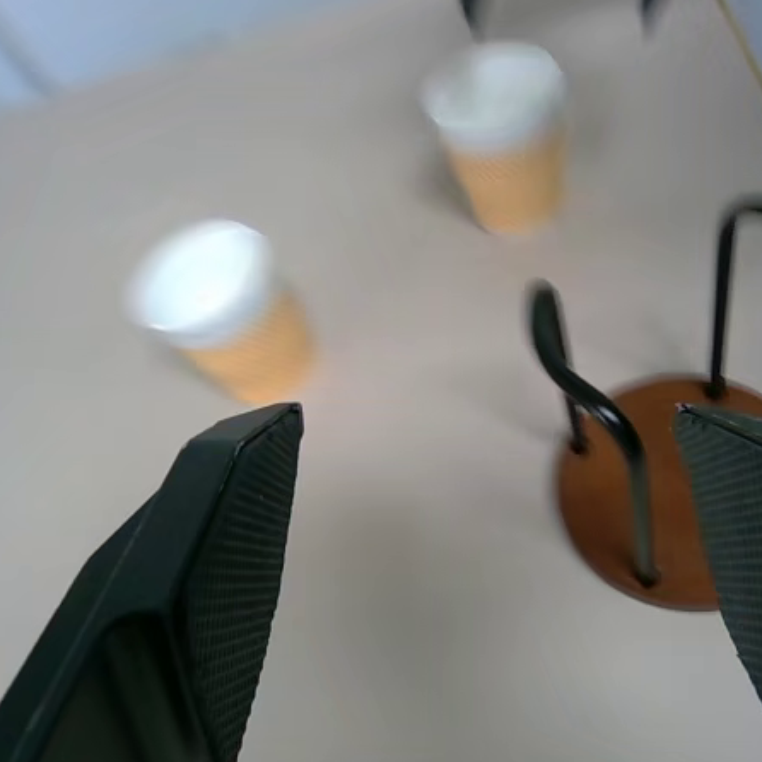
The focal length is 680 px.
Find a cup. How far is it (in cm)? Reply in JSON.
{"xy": [207, 291], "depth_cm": 34.3}
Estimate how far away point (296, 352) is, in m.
0.381
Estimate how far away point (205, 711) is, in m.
0.066
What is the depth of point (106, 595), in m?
0.061
